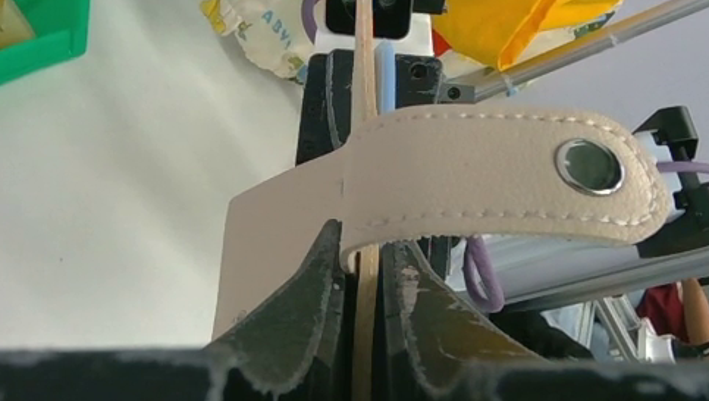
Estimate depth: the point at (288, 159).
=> 75.3 cm
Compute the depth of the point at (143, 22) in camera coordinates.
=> 63.7 cm
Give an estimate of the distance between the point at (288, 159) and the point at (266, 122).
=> 5.0 cm
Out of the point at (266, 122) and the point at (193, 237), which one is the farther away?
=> the point at (266, 122)
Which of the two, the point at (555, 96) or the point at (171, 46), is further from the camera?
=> the point at (555, 96)
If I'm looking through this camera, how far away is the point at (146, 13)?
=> 64.3 cm
